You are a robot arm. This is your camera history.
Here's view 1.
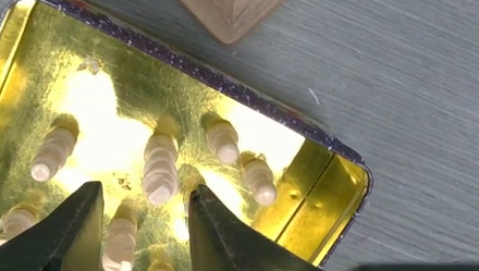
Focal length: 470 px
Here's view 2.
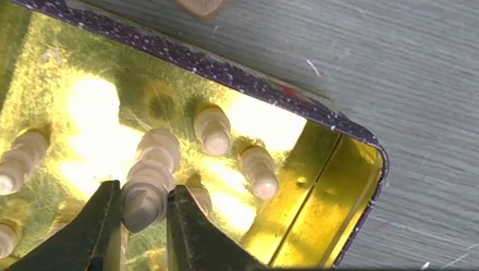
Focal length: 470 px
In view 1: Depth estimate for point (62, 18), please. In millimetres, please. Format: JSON {"estimate_mm": 217}
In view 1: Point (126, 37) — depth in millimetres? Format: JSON {"estimate_mm": 180}
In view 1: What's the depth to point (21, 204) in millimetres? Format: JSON {"estimate_mm": 244}
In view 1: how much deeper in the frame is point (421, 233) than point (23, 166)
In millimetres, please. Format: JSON {"estimate_mm": 51}
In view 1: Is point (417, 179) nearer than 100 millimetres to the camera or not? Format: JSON {"estimate": false}
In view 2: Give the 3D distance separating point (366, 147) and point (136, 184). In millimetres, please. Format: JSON {"estimate_mm": 95}
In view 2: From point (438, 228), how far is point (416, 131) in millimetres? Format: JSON {"estimate_mm": 56}
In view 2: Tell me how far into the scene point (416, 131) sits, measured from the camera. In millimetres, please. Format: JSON {"estimate_mm": 238}
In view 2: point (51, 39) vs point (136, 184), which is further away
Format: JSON {"estimate": "point (51, 39)"}
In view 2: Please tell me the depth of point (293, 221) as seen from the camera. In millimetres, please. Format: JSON {"estimate_mm": 241}
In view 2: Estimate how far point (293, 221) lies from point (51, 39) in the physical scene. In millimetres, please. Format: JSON {"estimate_mm": 144}
